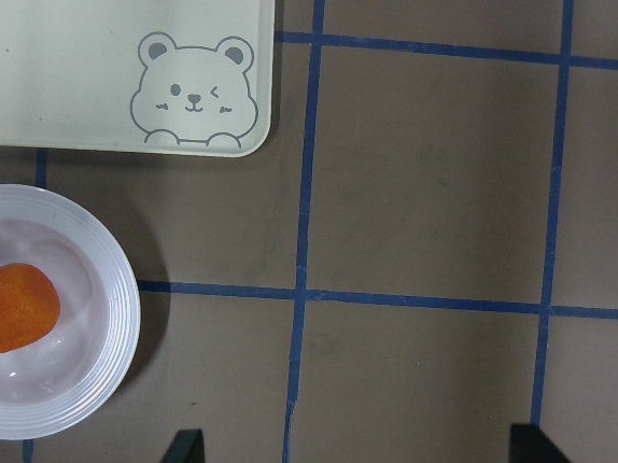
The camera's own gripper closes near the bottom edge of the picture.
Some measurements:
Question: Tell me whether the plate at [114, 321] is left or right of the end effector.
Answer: left

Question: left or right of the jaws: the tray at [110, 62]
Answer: left

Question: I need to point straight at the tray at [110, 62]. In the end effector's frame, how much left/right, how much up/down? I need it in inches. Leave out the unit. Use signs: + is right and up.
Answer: [-8.0, 8.2]

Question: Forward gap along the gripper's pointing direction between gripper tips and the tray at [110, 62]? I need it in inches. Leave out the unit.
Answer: 12.5

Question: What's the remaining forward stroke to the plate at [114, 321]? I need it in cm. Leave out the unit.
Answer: 28.8

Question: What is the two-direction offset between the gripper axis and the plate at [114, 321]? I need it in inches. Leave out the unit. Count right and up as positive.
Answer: [-7.7, -1.0]

